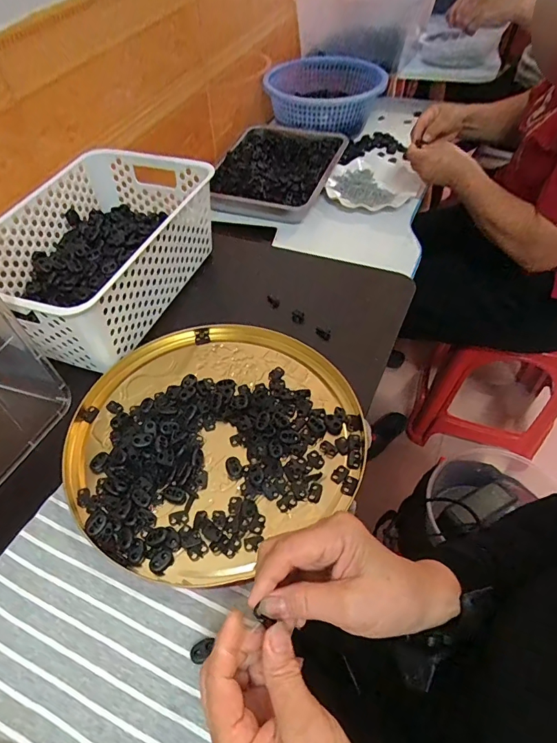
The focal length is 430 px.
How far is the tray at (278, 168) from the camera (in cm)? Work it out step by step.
Edges: (212, 210), (346, 138)
Real size: about 32.4 cm
Size in the image = sqrt((346 - 212)^2 + (210 - 138)^2) = 152 px
Distance from the camera = focal length * real size / size in the image = 430 * 32.4 / 152 = 91.7 cm
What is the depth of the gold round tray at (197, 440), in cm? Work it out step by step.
Edges: (61, 456), (366, 456)
Real size: about 31.2 cm
Size in the image = 366 - 61 = 305 px
Distance from the camera = focal length * real size / size in the image = 430 * 31.2 / 305 = 44.0 cm
